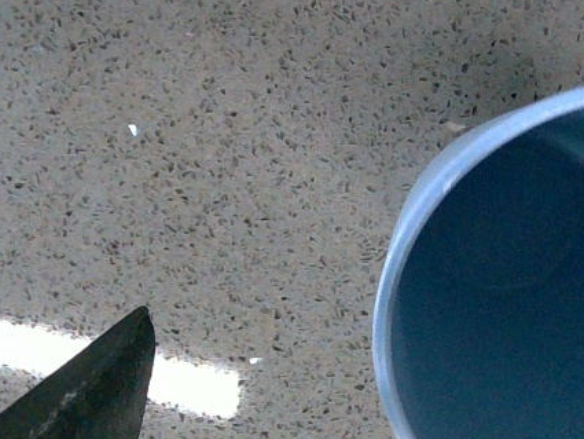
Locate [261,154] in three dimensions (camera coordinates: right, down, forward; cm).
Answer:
(-1.0, -2.2, 18.9)

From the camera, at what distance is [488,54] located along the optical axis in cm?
17.2

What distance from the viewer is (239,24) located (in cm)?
18.4

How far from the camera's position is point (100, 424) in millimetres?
81

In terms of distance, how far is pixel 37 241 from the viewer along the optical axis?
0.209 metres

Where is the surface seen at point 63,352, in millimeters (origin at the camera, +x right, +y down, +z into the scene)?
(-87, 51, 215)

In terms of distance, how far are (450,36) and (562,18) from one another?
3.5 cm

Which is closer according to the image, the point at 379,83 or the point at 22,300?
the point at 379,83

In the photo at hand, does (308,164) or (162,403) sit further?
(162,403)

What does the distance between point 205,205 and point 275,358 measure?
0.198ft

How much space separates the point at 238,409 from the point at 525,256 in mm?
116

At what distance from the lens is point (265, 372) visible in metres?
0.201

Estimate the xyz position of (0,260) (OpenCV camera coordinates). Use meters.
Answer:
(-0.110, 0.016, 0.213)

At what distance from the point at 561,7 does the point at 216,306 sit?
15.2cm

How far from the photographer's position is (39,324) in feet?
0.703

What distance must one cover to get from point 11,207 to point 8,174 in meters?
0.012

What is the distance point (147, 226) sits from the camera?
0.200 m

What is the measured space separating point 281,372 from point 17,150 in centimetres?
12.5

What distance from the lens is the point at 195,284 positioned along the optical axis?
0.658 ft

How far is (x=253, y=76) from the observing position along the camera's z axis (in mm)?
186
